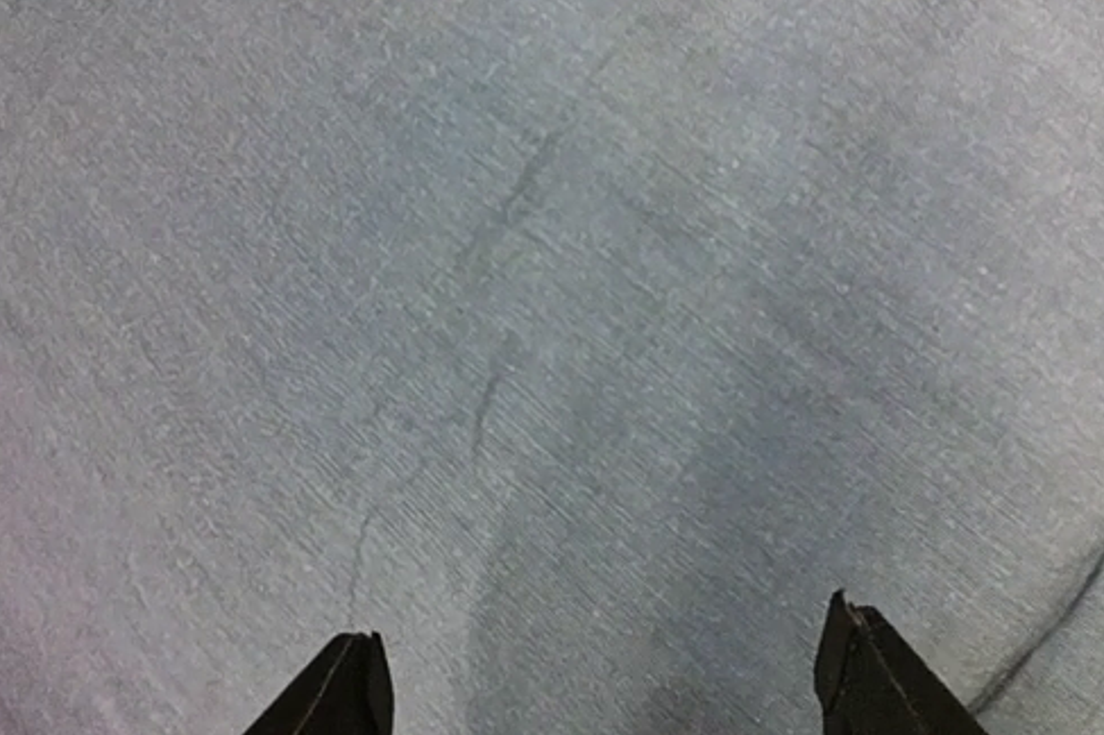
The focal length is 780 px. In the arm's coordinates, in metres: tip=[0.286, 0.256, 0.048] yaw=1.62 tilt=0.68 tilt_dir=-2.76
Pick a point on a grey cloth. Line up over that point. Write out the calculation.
Grey cloth: at (542, 214)
Where the gripper would land: (635, 611)
Offset right in the image ≈ -0.016 m
Offset up in the image ≈ 0.072 m
Image right, in the arm's axes = (cos(yaw), sin(yaw)) = (cos(1.62), sin(1.62)) = (-0.049, 0.999)
Image up, in the arm's axes = (-sin(yaw), cos(yaw)) = (-0.999, -0.049)
Move = offset right · image right + offset up · image up = -0.016 · (-0.049, 0.999) + 0.072 · (-0.999, -0.049) = (-0.071, -0.020) m
Target = tip + move = (0.286, 0.256) + (-0.071, -0.020) = (0.215, 0.236) m
Length of the move = √((-0.071)² + (-0.020)²) = 0.074 m
Lined up already (within 0.02 m)? 0.074 ≥ 0.02, so no
